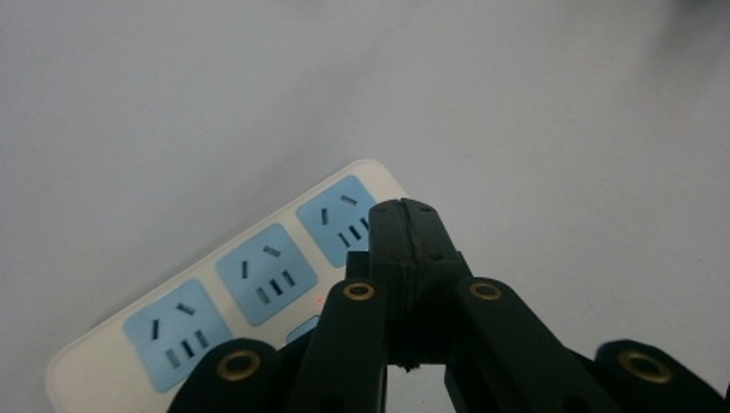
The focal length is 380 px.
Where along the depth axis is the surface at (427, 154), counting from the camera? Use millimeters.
Approximately 223 millimeters.
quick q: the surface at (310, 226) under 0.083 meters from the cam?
Nope.
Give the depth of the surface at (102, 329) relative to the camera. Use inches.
Approximately 6.0 inches.
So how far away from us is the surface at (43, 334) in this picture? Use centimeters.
Approximately 17.8 centimeters.
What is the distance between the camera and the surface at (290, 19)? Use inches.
Approximately 9.8 inches.
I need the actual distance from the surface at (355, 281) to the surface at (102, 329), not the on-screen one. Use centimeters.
Approximately 13.5 centimeters.
